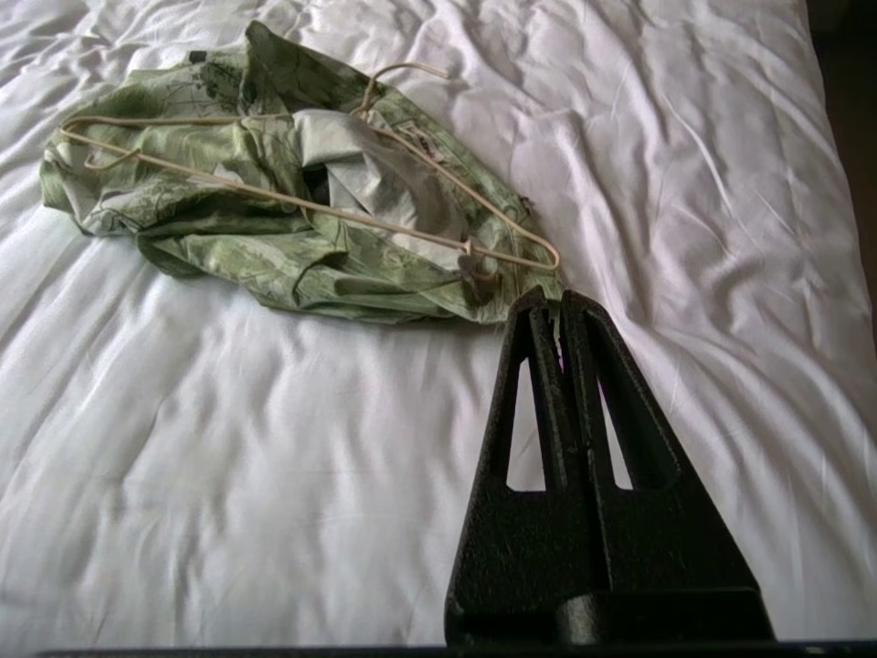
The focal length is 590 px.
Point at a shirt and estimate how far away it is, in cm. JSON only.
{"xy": [271, 247], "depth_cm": 42.0}
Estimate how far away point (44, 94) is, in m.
0.563
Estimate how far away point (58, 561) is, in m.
0.340
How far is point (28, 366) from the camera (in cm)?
40.3
